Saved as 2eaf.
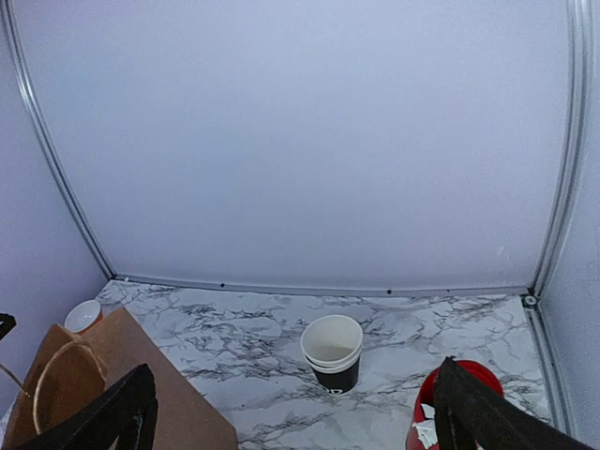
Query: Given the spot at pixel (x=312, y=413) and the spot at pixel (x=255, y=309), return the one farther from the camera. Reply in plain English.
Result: Between the spot at pixel (x=312, y=413) and the spot at pixel (x=255, y=309), the one lying at greater depth is the spot at pixel (x=255, y=309).
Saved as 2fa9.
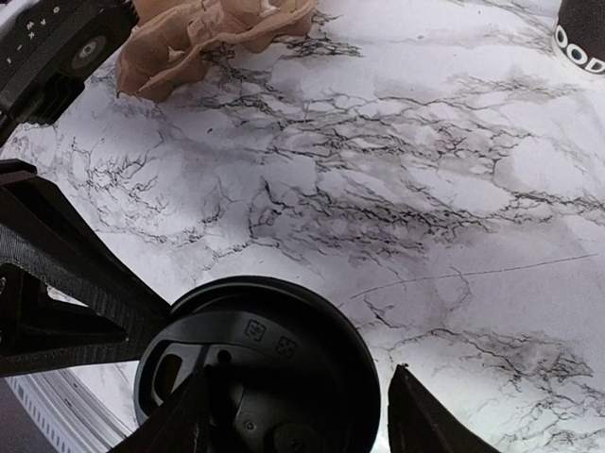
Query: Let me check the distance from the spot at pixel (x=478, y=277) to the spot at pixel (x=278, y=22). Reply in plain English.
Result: The distance separating the spot at pixel (x=478, y=277) and the spot at pixel (x=278, y=22) is roughly 23.6 cm.
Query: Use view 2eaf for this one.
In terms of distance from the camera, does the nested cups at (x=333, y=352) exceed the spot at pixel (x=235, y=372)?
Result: No.
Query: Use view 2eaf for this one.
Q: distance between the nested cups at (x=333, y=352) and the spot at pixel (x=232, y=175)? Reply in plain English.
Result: Going straight from the nested cups at (x=333, y=352) to the spot at pixel (x=232, y=175) covers 38.1 cm.
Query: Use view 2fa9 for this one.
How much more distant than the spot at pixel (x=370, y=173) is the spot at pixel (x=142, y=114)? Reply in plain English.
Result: Relative to the camera, the spot at pixel (x=142, y=114) is deeper than the spot at pixel (x=370, y=173) by 7.7 cm.
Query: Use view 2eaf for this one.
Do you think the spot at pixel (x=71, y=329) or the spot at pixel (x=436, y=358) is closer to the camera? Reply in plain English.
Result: Depth-wise, of the spot at pixel (x=71, y=329) and the spot at pixel (x=436, y=358), the nearer is the spot at pixel (x=436, y=358).
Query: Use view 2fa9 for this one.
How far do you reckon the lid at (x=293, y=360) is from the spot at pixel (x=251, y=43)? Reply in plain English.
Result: In the real scene, the lid at (x=293, y=360) and the spot at pixel (x=251, y=43) are separated by 26.7 cm, point to point.
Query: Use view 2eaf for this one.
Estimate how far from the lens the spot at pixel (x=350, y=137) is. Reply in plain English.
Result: The spot at pixel (x=350, y=137) is at a depth of 52.8 cm.
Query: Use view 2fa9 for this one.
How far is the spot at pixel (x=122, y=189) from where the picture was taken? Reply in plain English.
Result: The camera's distance to the spot at pixel (x=122, y=189) comes out to 28.3 cm.
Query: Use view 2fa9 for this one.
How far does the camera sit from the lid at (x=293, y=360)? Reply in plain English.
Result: From the lens, the lid at (x=293, y=360) is about 8.4 cm away.
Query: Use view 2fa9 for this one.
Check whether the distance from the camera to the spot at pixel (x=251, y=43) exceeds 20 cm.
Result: Yes.
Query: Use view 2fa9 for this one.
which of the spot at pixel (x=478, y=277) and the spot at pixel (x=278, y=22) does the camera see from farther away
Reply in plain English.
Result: Comparing the spot at pixel (x=278, y=22) and the spot at pixel (x=478, y=277), the more distant object is the spot at pixel (x=278, y=22).
